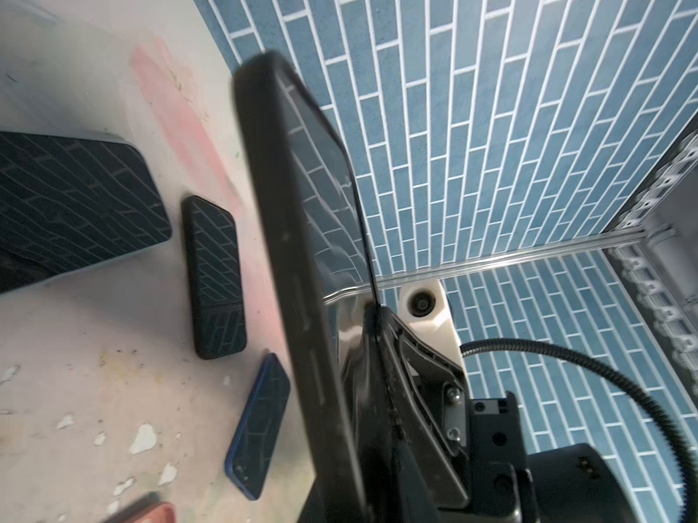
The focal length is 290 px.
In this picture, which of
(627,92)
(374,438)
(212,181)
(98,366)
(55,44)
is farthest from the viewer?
(627,92)

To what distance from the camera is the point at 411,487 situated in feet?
0.215

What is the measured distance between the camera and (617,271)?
2.741ft

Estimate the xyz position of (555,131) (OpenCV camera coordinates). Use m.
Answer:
(0.427, -0.249, 0.603)

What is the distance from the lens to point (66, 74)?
21.2 centimetres

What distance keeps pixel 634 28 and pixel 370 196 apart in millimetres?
509

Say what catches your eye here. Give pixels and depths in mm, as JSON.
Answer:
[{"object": "blue phone", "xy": [259, 425], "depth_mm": 333}, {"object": "small black phone", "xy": [214, 276], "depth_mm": 302}]

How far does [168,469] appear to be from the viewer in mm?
218

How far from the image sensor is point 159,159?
0.277 meters

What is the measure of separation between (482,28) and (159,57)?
437mm

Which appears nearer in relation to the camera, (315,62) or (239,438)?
(239,438)

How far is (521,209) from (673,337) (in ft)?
1.628

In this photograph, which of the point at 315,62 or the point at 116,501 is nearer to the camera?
the point at 116,501

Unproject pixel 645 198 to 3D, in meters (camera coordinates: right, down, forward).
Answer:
(0.799, -0.159, 0.758)

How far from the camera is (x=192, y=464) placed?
0.240m

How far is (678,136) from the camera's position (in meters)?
0.629

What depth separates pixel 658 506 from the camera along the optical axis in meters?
0.556

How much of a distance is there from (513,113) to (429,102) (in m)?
0.171
